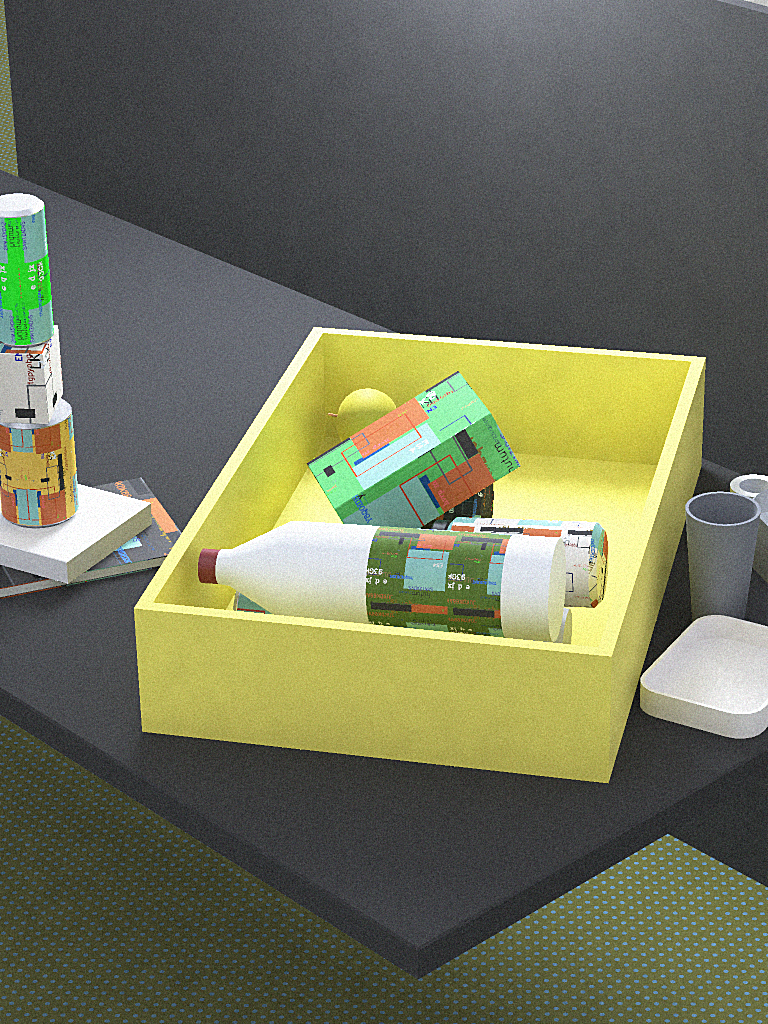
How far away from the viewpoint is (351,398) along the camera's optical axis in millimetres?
2713

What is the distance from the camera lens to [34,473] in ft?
8.394

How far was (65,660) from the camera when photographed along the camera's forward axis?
2.437 metres

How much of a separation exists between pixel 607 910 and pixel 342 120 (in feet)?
3.347

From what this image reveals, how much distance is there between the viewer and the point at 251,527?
257.2 centimetres

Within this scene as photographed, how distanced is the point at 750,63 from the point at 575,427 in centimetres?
44.4

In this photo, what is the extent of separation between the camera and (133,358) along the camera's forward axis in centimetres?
302.6

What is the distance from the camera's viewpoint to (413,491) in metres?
2.470

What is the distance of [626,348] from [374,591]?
0.941 m

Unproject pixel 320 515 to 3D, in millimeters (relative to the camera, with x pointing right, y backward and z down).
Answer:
(-62, -2673, 3)

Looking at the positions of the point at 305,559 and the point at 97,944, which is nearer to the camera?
the point at 305,559

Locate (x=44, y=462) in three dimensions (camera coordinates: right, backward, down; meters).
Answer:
(-0.317, -2.556, -0.046)

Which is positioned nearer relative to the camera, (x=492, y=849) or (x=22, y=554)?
(x=492, y=849)

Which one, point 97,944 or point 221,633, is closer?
point 221,633

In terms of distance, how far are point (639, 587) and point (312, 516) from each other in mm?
448

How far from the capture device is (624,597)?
2.275m

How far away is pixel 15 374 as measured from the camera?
8.254ft

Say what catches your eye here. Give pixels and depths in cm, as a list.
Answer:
- bottle (401,578): 228.7 cm
